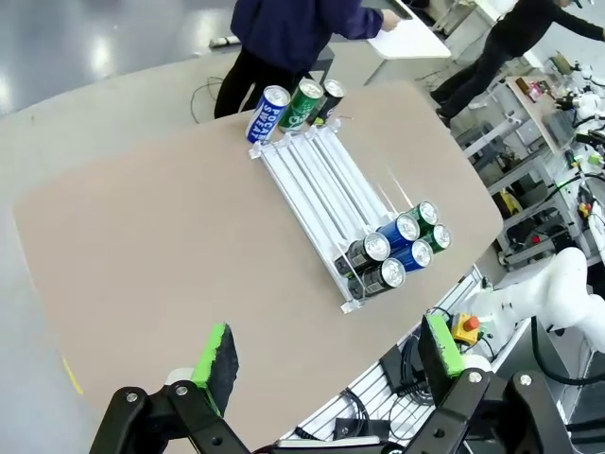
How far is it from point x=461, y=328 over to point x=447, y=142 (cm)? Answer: Approximately 58.4 cm
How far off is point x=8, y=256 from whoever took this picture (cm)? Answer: Approximately 105.0 cm
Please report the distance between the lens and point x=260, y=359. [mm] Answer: Approximately 550 mm
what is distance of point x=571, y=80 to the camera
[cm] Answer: Approximately 246.1 cm
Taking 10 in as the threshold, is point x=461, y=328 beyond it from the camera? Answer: Yep
